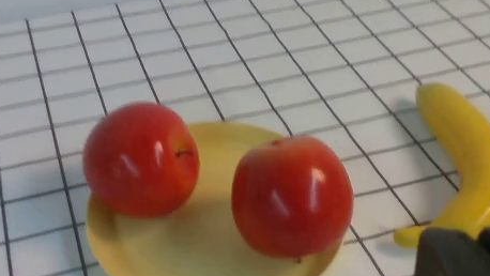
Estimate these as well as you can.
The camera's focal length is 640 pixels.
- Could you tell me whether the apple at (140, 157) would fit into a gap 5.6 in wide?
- yes
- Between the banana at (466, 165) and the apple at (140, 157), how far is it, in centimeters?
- It's about 23.3 cm.
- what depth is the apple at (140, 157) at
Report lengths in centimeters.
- 42.4 cm, roughly.
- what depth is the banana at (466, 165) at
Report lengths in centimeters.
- Around 46.6 cm.
